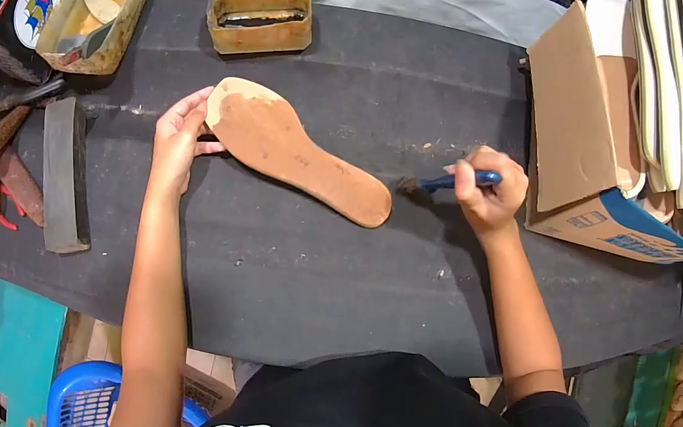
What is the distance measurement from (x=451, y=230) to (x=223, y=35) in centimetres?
35.5

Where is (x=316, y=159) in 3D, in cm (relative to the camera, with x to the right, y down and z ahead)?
(-2.7, -5.8, 40.2)

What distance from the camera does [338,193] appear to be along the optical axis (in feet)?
1.330

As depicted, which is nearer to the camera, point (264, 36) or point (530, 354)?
point (530, 354)

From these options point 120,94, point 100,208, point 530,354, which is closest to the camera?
point 530,354

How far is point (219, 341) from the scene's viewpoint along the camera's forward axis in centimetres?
38.3

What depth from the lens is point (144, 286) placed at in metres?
0.337

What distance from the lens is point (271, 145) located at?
393mm

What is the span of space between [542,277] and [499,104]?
24.8 centimetres

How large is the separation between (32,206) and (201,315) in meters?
0.267

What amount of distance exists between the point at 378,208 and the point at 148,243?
24.7 cm

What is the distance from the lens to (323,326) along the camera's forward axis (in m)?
0.397

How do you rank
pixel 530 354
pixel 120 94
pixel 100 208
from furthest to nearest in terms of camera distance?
pixel 120 94, pixel 100 208, pixel 530 354

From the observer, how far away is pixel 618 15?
0.326 metres

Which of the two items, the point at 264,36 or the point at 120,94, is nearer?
the point at 264,36

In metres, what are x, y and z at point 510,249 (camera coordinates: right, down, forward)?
(0.169, 0.038, 0.349)

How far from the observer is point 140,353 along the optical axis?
1.032 feet

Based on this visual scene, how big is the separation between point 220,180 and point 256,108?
3.60 inches

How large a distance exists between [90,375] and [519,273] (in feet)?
2.462

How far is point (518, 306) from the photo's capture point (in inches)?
13.85

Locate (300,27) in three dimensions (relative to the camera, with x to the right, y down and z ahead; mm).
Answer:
(-43, -214, 400)

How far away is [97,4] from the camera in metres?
0.411
